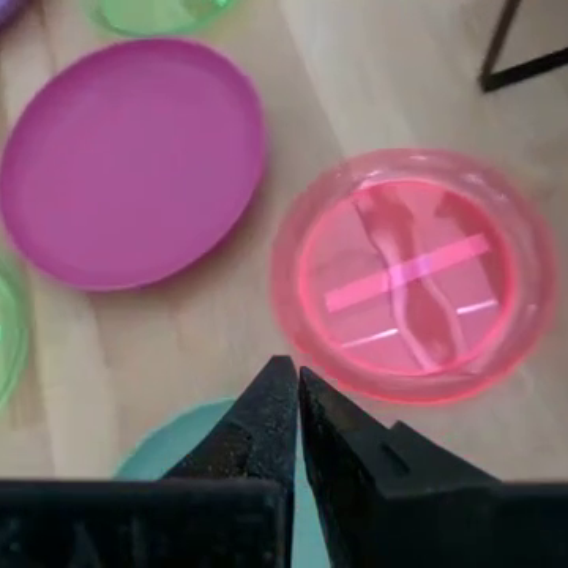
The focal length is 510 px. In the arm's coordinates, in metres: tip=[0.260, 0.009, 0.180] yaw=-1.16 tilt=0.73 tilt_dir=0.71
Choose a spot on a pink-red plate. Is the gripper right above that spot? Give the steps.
Pink-red plate: pixel (412, 276)
Where the gripper would land: (345, 428)
Offset right in the image ≈ 0.044 m
Offset up in the image ≈ 0.087 m
Image right, in the arm's axes = (cos(yaw), sin(yaw)) = (cos(-1.16), sin(-1.16)) = (0.399, -0.917)
Image up, in the arm's axes = (-sin(yaw), cos(yaw)) = (0.917, 0.399)
Move = offset right * image right + offset up * image up = 0.044 * (0.399, -0.917) + 0.087 * (0.917, 0.399) = (0.097, -0.006) m
Target = tip + move = (0.260, 0.009) + (0.097, -0.006) = (0.357, 0.003) m
Distance to move = sqrt(0.097^2 + (-0.006)^2) = 0.097 m
Lined up (within 0.02 m)? 0.097 >= 0.02, so no
